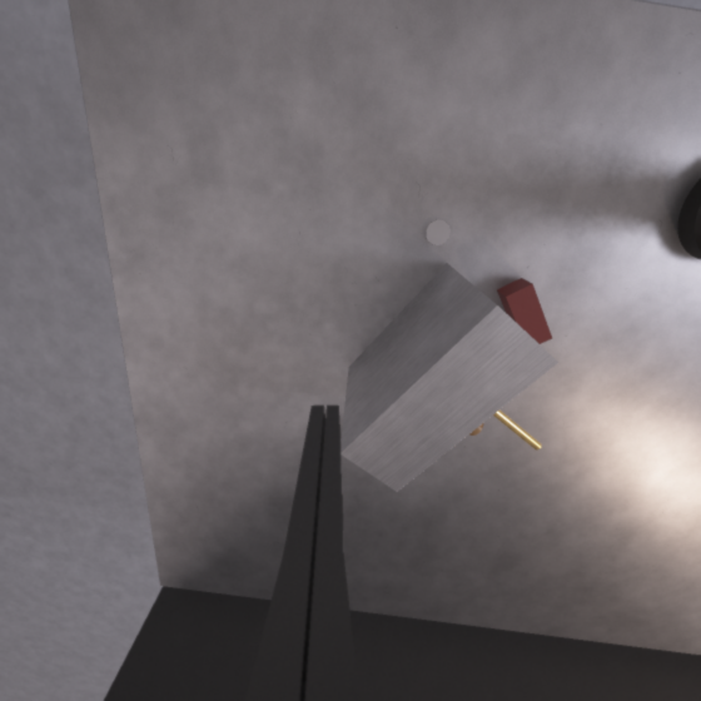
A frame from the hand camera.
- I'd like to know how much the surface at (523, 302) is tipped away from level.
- About 0 deg
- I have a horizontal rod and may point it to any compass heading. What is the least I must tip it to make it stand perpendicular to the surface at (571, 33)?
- About 90 deg
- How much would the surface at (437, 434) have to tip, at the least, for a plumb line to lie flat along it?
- About 90 deg
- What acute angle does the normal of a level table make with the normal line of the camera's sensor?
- About 25 deg
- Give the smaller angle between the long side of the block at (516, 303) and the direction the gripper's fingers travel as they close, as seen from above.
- About 61 deg
